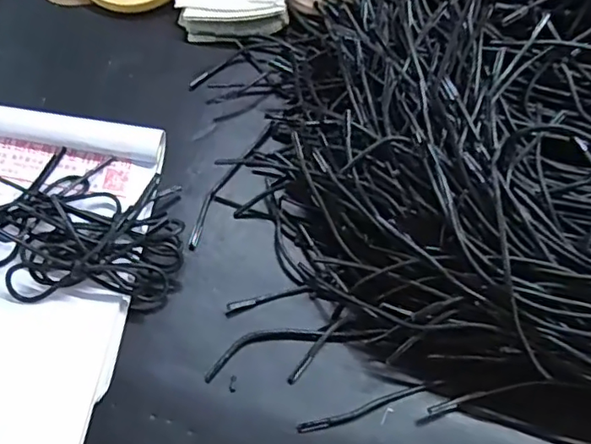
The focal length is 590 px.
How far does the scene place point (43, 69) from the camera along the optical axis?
1.273 feet

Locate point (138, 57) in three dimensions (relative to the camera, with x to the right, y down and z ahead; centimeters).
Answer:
(-10.6, -10.9, 39.4)

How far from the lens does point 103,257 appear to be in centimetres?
29.8

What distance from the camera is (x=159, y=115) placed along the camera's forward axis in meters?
0.379

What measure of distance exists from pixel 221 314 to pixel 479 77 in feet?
0.632

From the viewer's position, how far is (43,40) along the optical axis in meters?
0.396

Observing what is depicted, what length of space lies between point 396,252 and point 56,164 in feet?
0.650

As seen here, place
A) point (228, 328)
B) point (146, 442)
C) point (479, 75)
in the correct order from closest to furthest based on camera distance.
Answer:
point (146, 442) < point (228, 328) < point (479, 75)

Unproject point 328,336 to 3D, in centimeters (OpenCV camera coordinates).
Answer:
(1.6, 6.0, 31.1)

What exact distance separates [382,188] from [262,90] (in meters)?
0.114

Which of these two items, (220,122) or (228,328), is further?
(220,122)

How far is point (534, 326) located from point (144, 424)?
0.191 m

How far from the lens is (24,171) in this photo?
0.331 metres

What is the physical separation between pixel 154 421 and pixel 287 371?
0.073 m

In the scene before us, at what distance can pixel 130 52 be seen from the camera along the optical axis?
0.395 m

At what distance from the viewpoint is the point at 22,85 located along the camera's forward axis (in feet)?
1.253

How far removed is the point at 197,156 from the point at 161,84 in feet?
0.190

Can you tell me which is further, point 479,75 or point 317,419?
point 479,75

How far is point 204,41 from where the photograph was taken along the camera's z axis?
40.5cm

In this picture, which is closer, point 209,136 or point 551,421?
point 551,421

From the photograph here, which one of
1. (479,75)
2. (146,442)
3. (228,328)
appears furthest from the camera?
(479,75)

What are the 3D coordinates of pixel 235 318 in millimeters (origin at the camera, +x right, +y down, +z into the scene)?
(-33, 52, 314)

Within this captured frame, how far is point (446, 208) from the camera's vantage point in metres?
0.299
